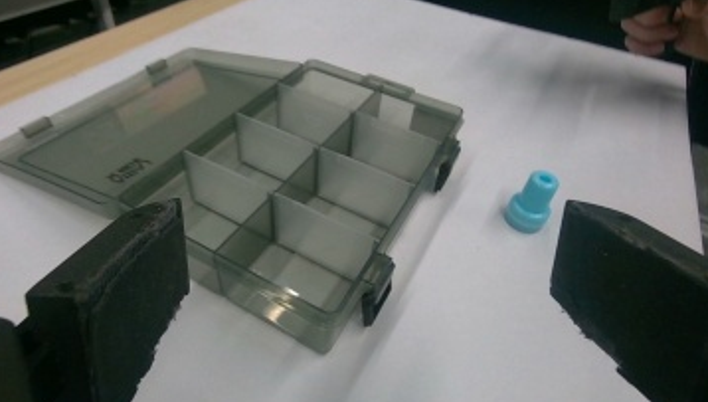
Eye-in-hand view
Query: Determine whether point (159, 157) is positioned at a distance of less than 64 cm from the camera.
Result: Yes
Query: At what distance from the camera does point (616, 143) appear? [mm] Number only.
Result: 374
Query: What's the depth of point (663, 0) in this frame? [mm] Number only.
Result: 319
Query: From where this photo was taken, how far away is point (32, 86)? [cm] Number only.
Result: 38.4
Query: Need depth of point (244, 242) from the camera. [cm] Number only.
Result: 21.8
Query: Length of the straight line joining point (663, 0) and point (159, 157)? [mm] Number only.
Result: 382
